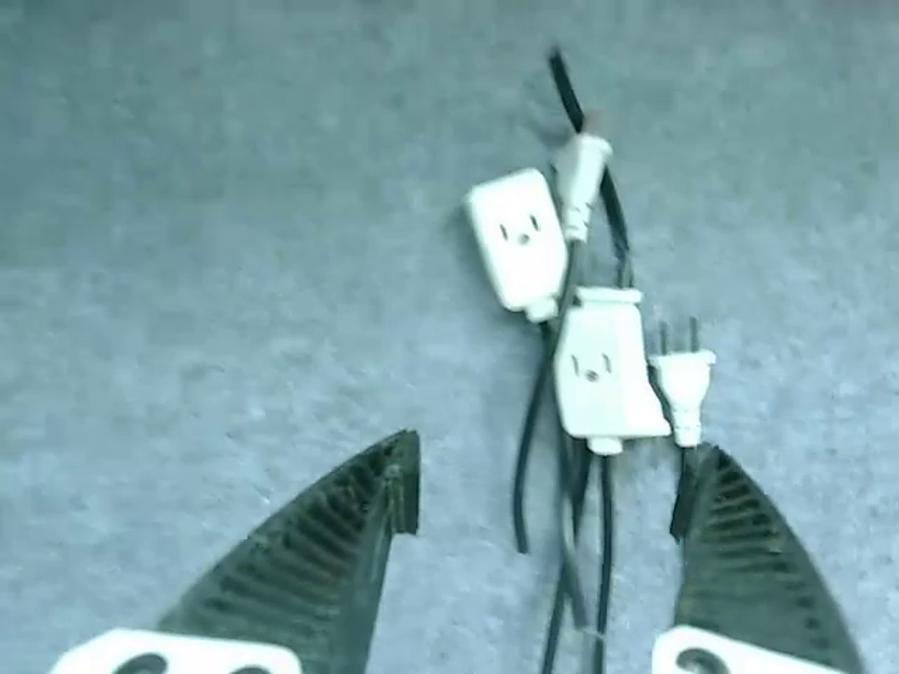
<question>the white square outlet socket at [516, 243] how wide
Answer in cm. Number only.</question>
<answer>3.1</answer>
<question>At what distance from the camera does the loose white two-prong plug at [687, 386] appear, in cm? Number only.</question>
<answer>24.7</answer>
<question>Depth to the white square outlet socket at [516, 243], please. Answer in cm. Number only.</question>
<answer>23.5</answer>
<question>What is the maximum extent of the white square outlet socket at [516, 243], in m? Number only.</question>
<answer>0.056</answer>
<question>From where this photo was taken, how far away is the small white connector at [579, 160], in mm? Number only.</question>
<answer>239</answer>
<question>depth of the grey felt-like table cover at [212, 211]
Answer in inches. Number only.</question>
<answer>9.7</answer>
